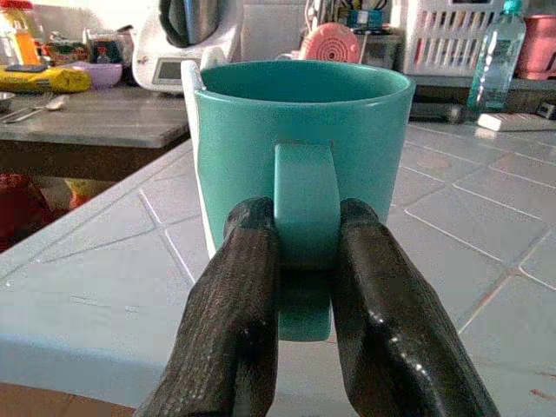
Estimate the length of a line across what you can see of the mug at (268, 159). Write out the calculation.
True size: about 7.3 cm
Opposite edges: (194, 151), (394, 175)
Size in the image = sqrt((394 - 194)^2 + (175 - 151)^2) = 201 px
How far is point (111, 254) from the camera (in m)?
0.26
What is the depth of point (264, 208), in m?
0.09
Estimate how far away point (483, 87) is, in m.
0.73
